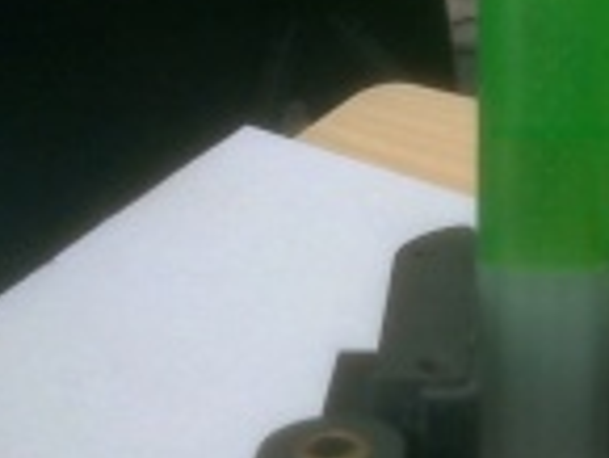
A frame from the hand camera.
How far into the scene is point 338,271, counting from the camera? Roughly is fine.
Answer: Roughly 37 centimetres.
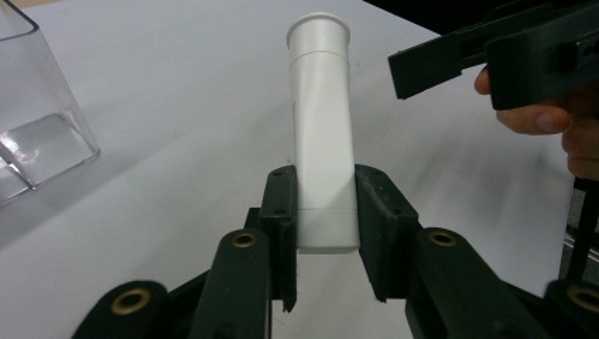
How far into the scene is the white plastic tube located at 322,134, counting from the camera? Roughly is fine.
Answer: Roughly 9 centimetres.
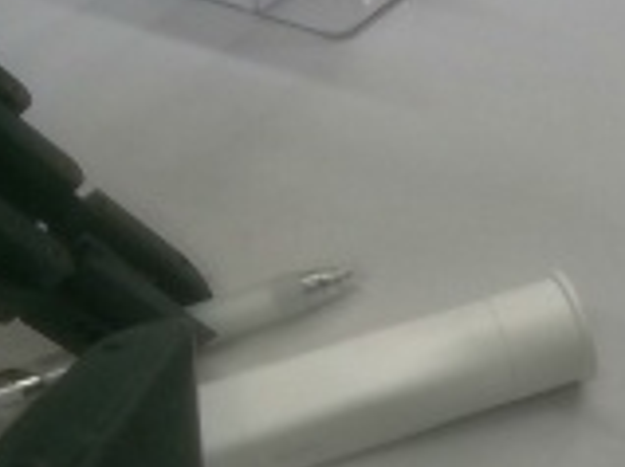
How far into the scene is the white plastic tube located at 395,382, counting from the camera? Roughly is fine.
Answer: Roughly 18 centimetres.
